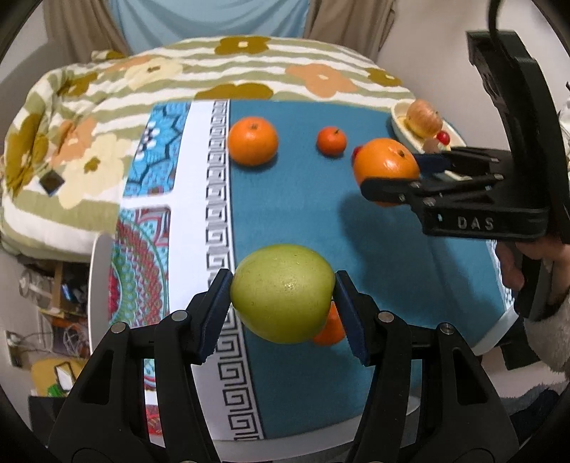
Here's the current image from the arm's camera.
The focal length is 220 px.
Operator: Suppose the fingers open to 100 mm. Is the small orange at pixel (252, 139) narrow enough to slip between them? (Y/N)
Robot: Y
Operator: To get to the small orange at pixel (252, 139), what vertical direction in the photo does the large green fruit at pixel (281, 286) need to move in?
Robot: up
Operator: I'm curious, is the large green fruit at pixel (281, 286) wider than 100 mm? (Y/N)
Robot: N
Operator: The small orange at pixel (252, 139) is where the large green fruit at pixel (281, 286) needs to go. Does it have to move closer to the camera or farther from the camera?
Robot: farther
